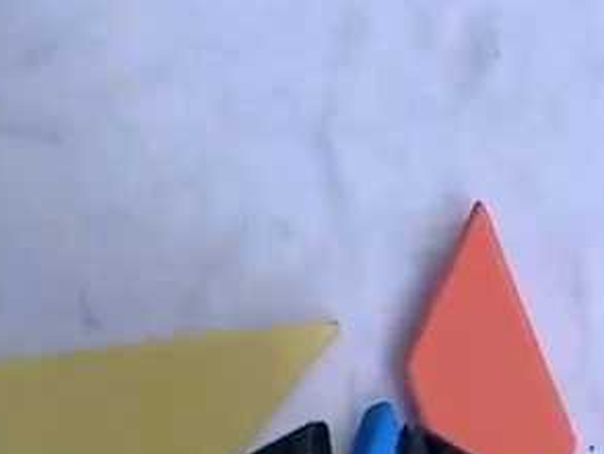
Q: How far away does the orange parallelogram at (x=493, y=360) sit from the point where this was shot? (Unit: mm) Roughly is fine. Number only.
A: 175
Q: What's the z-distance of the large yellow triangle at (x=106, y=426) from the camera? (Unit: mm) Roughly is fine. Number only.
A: 184
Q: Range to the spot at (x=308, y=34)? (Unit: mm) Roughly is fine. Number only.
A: 194
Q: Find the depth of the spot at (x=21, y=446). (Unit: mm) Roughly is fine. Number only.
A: 186
